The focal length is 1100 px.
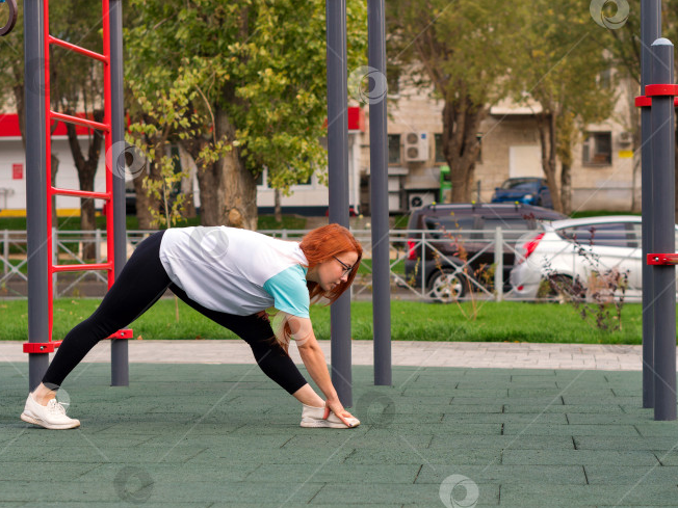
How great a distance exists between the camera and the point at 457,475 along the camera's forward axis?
4.40 m

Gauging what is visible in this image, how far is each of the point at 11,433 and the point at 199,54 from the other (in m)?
12.2

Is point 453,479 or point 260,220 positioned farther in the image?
point 260,220

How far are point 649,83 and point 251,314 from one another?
2330 mm

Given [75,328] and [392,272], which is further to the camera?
[392,272]

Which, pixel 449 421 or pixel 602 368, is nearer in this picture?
pixel 449 421

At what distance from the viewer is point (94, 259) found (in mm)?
21117

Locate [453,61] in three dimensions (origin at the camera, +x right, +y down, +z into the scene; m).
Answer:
(2.90, -4.85, 27.71)

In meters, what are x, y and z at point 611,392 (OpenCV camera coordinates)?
(1.76, 0.89, 7.04)

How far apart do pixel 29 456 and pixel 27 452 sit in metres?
0.11

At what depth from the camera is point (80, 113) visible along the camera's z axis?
2825 centimetres

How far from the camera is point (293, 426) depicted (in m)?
5.70

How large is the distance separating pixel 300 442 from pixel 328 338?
20.6 feet

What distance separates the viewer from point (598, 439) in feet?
17.2

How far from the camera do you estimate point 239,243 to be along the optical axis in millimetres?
5178

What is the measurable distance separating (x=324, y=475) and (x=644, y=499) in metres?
1.25

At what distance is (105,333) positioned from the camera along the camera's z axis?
5452mm

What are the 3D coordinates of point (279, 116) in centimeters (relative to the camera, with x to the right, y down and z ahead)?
(-89, -203, 1631)

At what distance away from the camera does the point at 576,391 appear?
7070 mm

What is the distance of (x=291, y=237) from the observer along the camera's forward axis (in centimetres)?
2316

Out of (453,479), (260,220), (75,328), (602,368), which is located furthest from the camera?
(260,220)

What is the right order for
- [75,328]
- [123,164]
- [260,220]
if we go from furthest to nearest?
[260,220] → [123,164] → [75,328]

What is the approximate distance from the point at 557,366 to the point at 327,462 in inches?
172
